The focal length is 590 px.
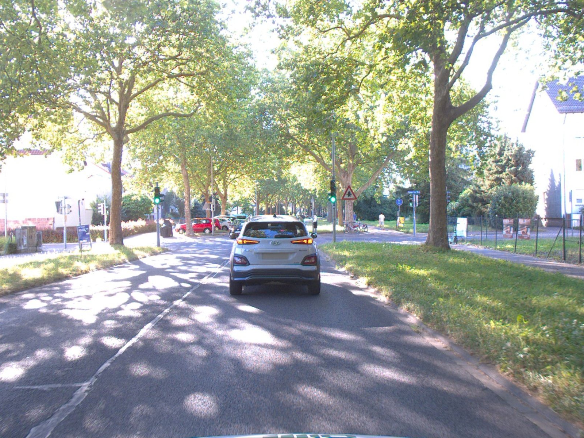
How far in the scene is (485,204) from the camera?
5769cm

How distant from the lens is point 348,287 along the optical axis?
42.6ft

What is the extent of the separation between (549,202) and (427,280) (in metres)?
52.0

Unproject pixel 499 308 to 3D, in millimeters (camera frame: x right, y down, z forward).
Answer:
(2973, 1222, 8517)

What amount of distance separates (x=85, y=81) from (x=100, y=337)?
60.6 ft

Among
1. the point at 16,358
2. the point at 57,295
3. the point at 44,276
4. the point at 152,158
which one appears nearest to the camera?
the point at 16,358

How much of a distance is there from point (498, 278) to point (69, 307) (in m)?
8.50

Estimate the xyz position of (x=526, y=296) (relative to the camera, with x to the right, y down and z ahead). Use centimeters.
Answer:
(357, 112, 906)

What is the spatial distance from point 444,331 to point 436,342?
0.49 meters

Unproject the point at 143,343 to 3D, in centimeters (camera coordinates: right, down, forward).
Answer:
(-183, 147, 727)

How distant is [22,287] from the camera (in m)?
13.0

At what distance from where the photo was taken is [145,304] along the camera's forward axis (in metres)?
10.7

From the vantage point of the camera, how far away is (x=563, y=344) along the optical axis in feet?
20.3

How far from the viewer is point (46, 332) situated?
821cm

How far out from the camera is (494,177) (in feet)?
187

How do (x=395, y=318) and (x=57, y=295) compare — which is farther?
(x=57, y=295)

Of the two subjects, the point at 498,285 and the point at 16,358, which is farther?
the point at 498,285

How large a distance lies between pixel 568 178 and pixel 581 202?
7.95 ft

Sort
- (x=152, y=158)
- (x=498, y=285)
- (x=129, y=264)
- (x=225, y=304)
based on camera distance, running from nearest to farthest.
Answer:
1. (x=225, y=304)
2. (x=498, y=285)
3. (x=129, y=264)
4. (x=152, y=158)

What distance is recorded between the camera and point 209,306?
10.3 m

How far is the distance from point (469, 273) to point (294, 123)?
4338cm

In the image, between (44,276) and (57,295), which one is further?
(44,276)

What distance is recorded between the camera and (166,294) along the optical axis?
1211cm
